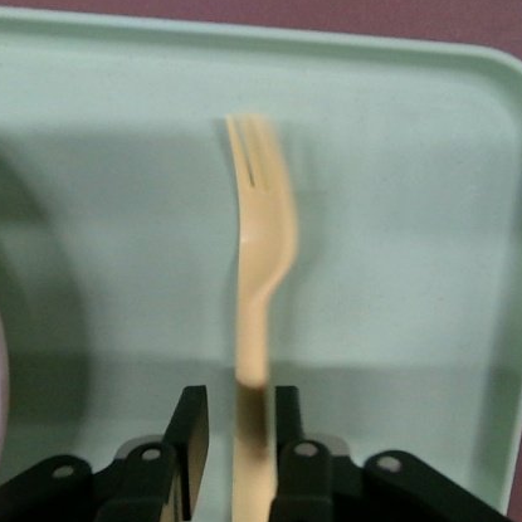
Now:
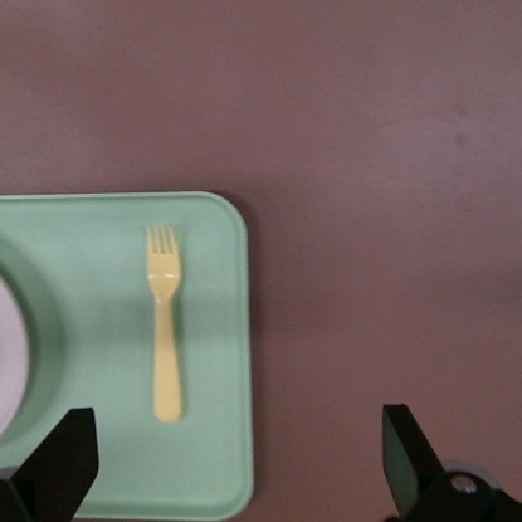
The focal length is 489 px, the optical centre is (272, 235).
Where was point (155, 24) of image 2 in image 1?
out of view
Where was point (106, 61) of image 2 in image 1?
out of view
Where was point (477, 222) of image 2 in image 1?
out of view
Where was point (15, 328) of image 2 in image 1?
out of view
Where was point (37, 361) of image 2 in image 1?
[14, 411]
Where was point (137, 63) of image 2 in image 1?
out of view
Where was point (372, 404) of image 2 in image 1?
out of view
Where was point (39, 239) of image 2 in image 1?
[45, 133]
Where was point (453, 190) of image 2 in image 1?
out of view
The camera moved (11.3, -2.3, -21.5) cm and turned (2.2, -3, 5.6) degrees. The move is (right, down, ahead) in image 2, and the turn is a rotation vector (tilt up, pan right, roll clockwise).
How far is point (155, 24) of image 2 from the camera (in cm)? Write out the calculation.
In image 1: out of view, so can't triangulate
Depth by eye ≈ 35.6 cm
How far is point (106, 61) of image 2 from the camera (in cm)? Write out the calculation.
In image 1: out of view, so can't triangulate
Depth by eye ≈ 36.1 cm
